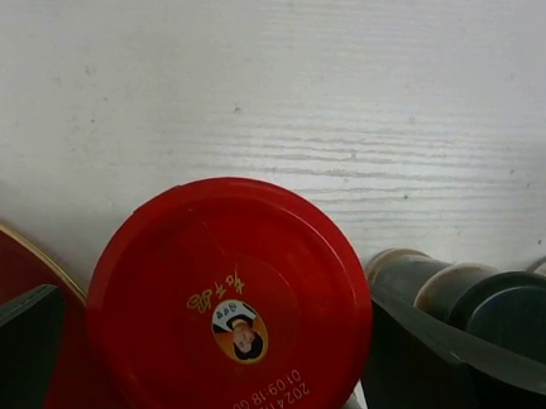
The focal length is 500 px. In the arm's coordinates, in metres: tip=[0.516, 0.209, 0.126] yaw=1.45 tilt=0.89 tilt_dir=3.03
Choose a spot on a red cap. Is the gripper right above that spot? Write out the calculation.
Red cap: at (230, 304)
Going straight down, the gripper lands at: (203, 294)
Offset right in the picture ≈ 0.009 m
Offset up in the picture ≈ 0.001 m
Picture right, in the arm's axes = (cos(yaw), sin(yaw)) = (cos(1.45), sin(1.45)) = (0.121, 0.993)
Picture up, in the arm's axes = (-sin(yaw), cos(yaw)) = (-0.993, 0.121)
Move = offset right · picture right + offset up · picture up = 0.009 · (0.121, 0.993) + 0.001 · (-0.993, 0.121) = (0.000, 0.009) m
Target = tip + move = (0.516, 0.209) + (0.000, 0.009) = (0.516, 0.218) m
Distance to move = √(0.000² + 0.009²) = 0.009 m
Lined up (within 0.02 m)? 0.009 < 0.02, so yes
